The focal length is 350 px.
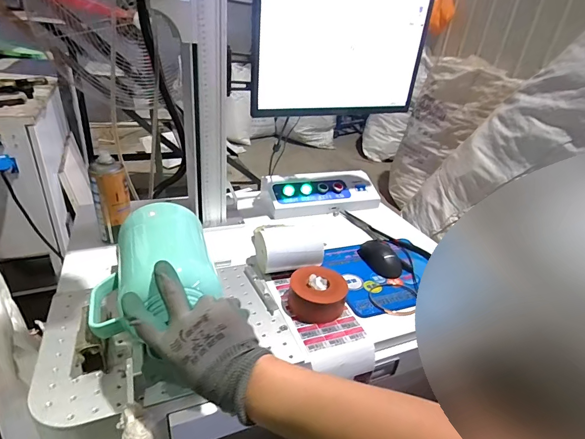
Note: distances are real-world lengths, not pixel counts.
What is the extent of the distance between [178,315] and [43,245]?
1.046 meters

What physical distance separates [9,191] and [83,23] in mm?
1092

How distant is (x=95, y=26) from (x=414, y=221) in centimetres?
175.0

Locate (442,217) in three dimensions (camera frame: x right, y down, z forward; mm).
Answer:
(487, -5, 1125)

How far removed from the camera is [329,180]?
3.167ft

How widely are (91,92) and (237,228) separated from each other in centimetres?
180.1

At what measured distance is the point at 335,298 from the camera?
57.7 cm

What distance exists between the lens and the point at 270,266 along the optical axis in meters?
0.645

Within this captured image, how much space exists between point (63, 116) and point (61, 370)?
144.2cm

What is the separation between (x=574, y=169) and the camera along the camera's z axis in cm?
60.9

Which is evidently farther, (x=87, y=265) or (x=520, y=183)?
(x=520, y=183)

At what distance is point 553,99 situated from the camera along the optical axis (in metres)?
1.042

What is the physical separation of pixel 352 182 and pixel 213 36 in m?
0.541

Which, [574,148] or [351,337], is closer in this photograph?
[351,337]

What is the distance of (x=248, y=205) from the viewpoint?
93.7 cm

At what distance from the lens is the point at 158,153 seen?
6.112 ft

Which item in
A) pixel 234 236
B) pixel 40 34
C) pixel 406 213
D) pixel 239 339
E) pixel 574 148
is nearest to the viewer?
pixel 239 339

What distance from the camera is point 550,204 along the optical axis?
0.760 m

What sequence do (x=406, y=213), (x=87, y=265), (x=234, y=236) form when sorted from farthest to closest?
(x=406, y=213), (x=234, y=236), (x=87, y=265)

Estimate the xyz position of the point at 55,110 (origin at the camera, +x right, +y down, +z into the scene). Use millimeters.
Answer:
(-968, -444, 1433)

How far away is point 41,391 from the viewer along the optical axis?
0.420m

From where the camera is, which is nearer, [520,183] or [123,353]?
[123,353]

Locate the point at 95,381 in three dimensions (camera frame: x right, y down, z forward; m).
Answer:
(-0.246, 0.203, 0.439)
